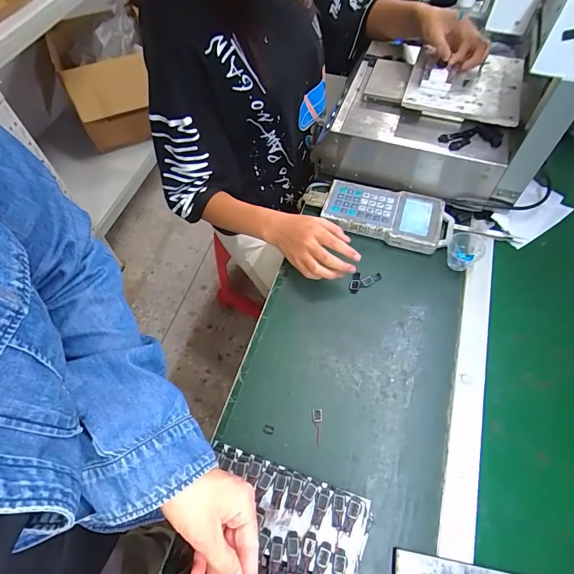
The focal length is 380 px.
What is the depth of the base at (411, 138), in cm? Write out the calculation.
Edge pixels: (318, 139), (521, 139)
Real size ≈ 37.9 cm
Size in pixels = 521 - 318 = 203 px
Distance from the camera = focal length · real size / size in pixels = 380 · 37.9 / 203 = 70.9 cm
